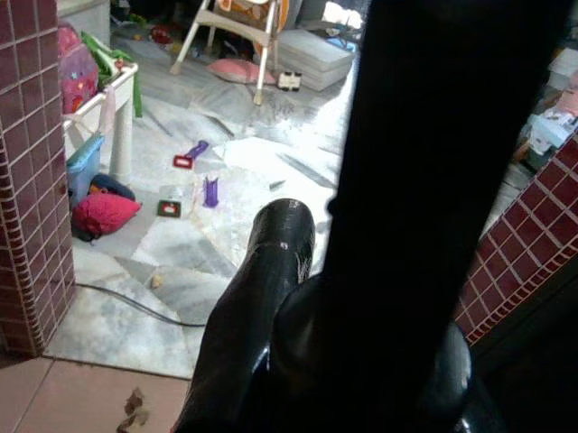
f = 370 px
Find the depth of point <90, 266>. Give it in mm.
986 millimeters
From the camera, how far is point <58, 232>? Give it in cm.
73.0 centimeters
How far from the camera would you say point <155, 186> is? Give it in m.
1.311 meters
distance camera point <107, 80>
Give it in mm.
950 millimeters
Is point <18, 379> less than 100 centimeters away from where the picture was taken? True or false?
True
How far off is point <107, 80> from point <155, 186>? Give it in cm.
43.8 centimeters
